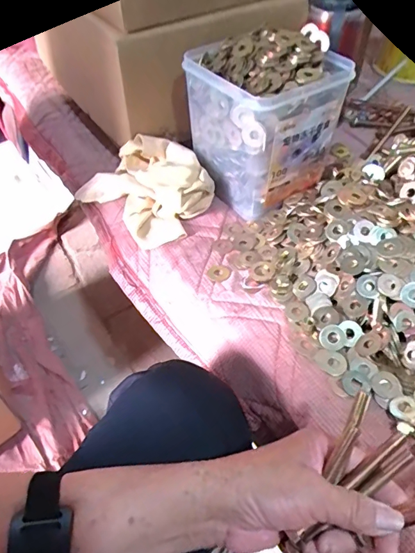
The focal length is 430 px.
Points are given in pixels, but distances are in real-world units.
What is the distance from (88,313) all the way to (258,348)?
2.219 feet

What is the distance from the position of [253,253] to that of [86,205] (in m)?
0.261

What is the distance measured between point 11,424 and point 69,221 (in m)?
0.562

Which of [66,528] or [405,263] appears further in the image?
[405,263]

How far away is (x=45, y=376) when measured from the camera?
0.878m

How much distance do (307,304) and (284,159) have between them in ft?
0.558

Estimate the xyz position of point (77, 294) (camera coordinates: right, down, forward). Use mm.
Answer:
(-309, 42, 1015)

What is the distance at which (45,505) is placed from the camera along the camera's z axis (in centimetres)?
27.2

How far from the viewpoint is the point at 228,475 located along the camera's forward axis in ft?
0.928

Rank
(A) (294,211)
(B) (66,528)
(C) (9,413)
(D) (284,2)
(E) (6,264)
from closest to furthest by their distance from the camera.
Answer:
(B) (66,528)
(A) (294,211)
(D) (284,2)
(C) (9,413)
(E) (6,264)

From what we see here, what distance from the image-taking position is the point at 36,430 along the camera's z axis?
0.816m

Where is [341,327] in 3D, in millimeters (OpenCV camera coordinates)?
(130, 49, 414)

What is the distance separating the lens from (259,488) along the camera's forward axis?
0.273 metres

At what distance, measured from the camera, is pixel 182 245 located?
0.512m

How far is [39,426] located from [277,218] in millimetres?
607

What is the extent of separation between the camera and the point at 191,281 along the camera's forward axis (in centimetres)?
47.7

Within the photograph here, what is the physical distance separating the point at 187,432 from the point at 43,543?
0.538 ft

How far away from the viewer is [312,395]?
0.386 meters

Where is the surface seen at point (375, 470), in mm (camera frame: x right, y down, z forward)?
(115, 133, 293)

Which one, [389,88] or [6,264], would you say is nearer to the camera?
[389,88]

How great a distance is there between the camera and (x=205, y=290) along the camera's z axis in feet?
1.534

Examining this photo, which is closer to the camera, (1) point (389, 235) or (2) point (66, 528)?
(2) point (66, 528)

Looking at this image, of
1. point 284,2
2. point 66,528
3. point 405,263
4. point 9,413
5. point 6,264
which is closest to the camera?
point 66,528
